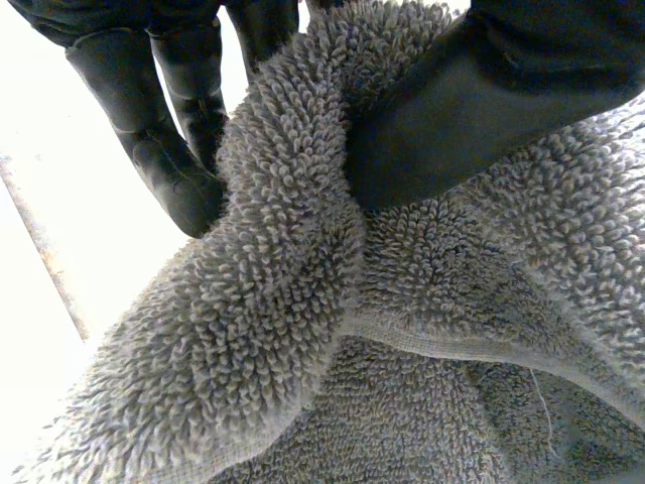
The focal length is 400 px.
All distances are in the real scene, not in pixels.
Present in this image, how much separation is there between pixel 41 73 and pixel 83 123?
0.277ft

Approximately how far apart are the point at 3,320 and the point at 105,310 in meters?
0.159

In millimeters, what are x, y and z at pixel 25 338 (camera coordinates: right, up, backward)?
(-385, -120, -506)

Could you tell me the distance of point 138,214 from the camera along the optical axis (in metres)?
0.617

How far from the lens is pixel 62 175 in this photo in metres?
0.589

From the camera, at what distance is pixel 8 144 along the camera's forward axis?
57.1 cm

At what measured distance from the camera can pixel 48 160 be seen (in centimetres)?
58.3

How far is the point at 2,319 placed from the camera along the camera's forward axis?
0.480m

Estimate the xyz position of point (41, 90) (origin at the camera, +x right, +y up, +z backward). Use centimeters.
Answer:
(-40.9, 22.5, -56.9)

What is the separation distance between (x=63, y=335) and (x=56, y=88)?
1.195 ft

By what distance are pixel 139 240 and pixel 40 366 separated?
0.705ft

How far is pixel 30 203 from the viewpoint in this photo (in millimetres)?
589

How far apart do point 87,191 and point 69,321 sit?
205mm

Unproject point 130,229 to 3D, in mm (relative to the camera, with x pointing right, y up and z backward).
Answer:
(-303, 25, -619)

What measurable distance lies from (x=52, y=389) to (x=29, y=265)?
182 millimetres

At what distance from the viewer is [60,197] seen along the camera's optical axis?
59.4cm

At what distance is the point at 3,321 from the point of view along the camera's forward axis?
0.481 m

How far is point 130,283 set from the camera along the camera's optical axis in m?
0.635
